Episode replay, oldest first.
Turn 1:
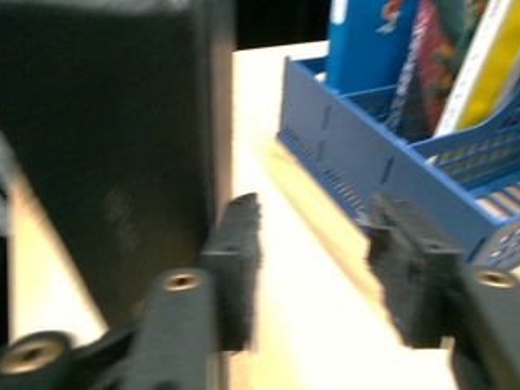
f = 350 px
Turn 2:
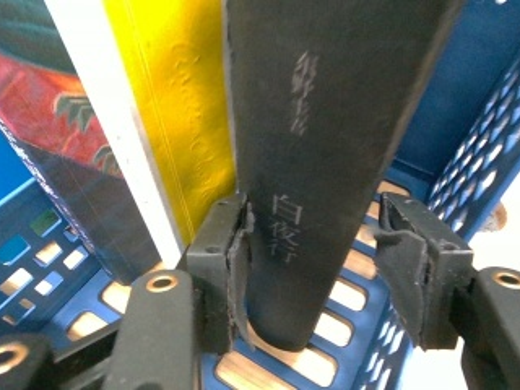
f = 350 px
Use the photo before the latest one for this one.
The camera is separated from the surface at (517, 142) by 32.4 cm.
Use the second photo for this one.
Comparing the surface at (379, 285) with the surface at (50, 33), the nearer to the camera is the surface at (50, 33).
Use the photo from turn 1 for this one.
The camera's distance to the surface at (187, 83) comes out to 6.2 cm.
